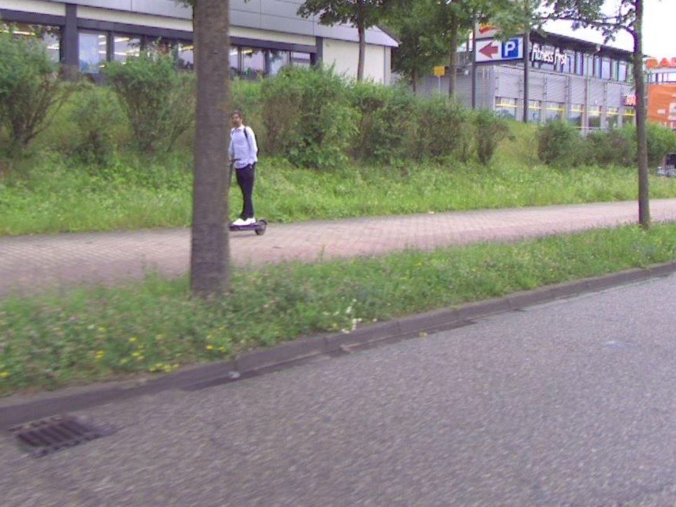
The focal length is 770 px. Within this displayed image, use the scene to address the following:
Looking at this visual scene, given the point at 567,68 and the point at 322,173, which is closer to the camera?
the point at 322,173

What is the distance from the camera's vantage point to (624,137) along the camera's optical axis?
111 feet

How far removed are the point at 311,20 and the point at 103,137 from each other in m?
19.4

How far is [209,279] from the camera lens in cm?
681

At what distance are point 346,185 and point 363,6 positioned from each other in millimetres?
9811

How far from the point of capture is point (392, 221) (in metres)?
15.8

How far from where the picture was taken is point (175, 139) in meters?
17.6

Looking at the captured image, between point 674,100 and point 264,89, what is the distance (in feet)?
112

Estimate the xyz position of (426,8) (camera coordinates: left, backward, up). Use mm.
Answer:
(-3860, -33957, 10346)

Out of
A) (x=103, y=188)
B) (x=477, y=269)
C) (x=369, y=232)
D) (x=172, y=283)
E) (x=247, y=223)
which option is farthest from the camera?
(x=103, y=188)

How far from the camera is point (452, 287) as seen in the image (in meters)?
8.65

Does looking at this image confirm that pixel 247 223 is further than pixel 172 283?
Yes

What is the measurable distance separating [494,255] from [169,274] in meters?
4.47

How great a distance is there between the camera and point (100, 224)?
40.8 feet

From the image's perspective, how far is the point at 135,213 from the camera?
1305 cm

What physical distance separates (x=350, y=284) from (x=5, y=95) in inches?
352

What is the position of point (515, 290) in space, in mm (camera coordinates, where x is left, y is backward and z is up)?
(-1936, -9090, -377)

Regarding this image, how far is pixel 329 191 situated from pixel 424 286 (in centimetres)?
1150

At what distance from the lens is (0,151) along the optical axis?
14518 mm

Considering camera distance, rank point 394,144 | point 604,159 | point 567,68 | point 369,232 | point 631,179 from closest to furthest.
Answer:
1. point 369,232
2. point 394,144
3. point 631,179
4. point 604,159
5. point 567,68

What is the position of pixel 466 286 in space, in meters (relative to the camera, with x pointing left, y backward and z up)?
(-1.35, -8.79, -0.33)

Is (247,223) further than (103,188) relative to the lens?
No

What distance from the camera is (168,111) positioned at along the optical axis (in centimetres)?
1699
